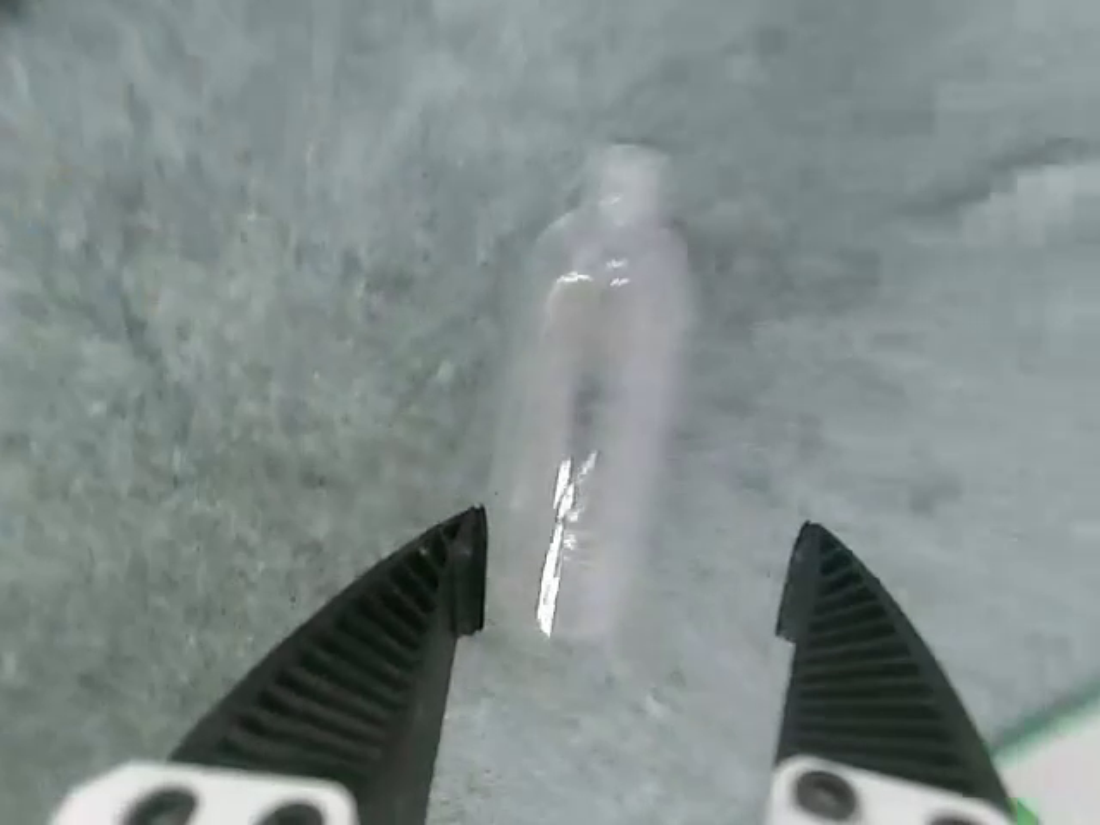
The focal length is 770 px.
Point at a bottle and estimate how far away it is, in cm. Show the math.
Location: (605, 318)
Endpoints: (547, 634), (634, 147)
Size in the image = √((634 − 547)² + (634 − 147)²) = 495 px
Physical size ≈ 13.5 cm
Distance from the camera = focal length × physical size / size in the image = 770 × 13.5 / 495 = 21.0 cm
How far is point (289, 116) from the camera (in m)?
0.18
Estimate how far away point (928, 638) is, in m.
0.25
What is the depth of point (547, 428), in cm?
20.8
